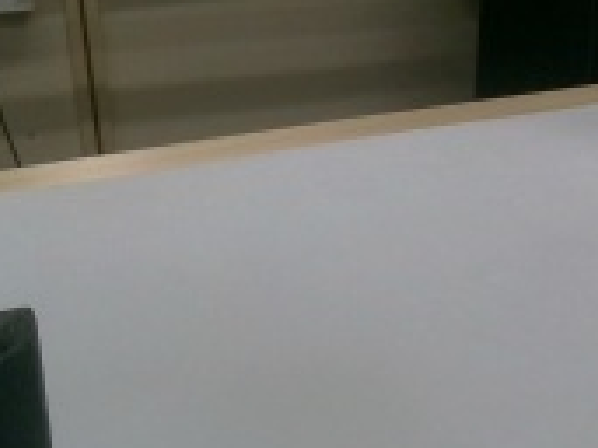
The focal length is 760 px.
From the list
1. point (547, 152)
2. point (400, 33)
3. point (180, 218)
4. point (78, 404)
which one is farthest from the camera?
point (400, 33)

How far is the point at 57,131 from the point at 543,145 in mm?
1213

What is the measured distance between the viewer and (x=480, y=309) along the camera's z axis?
1.043ft

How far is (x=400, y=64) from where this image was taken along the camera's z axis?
74.32 inches

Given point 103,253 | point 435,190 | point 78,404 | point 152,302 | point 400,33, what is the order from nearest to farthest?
point 78,404 → point 152,302 → point 103,253 → point 435,190 → point 400,33

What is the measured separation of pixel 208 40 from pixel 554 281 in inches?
54.21

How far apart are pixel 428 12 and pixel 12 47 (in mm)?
964

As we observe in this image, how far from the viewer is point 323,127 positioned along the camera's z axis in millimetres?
595

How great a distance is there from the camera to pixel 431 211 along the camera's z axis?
40.5cm

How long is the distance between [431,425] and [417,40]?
5.687ft

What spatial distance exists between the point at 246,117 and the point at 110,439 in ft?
4.990

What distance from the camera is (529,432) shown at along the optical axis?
247 millimetres

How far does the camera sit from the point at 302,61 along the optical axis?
175.0 cm

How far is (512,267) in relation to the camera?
35.0cm

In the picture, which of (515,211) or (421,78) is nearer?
(515,211)

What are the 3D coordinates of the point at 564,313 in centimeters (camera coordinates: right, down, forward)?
(11.2, 3.8, 31.5)

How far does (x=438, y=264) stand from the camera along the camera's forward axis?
0.354 meters

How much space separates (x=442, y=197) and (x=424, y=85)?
62.18 inches

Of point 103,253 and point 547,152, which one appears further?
point 547,152

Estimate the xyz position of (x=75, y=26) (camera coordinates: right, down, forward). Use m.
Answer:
(-0.419, -0.368, 1.471)

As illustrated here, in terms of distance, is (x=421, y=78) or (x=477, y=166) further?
(x=421, y=78)

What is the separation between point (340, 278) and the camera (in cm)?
33.9

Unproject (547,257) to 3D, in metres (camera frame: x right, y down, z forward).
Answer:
(0.119, 0.016, 0.360)
